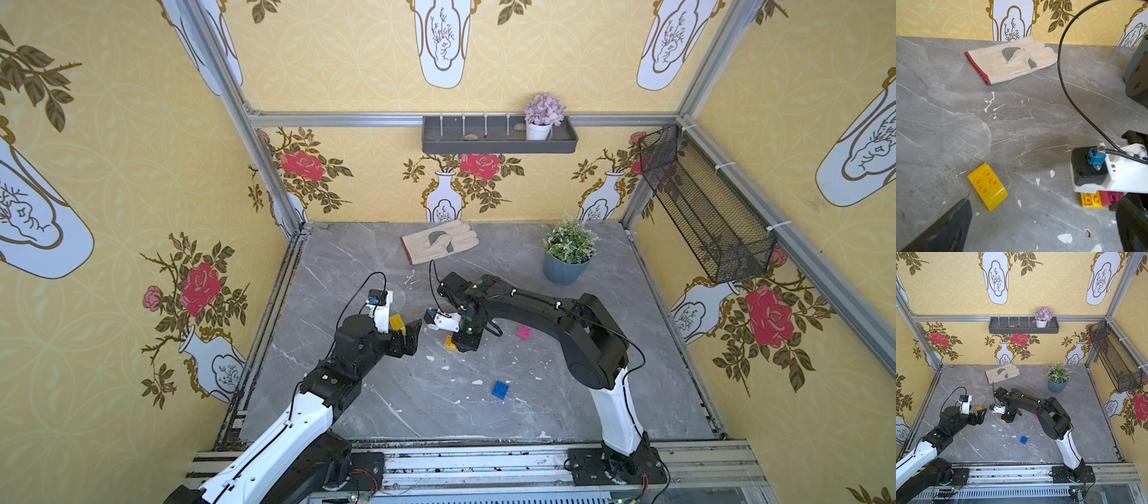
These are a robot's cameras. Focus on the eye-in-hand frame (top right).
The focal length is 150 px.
<question>Quick check: fingertips to the loose yellow brick located at [987, 186], along the approach axis, how far in cm?</question>
<answer>9.3 centimetres.</answer>
<question>Right or left: which way to slide the gripper toward the loose yellow brick located at [987, 186]?</question>
<answer>Left.</answer>
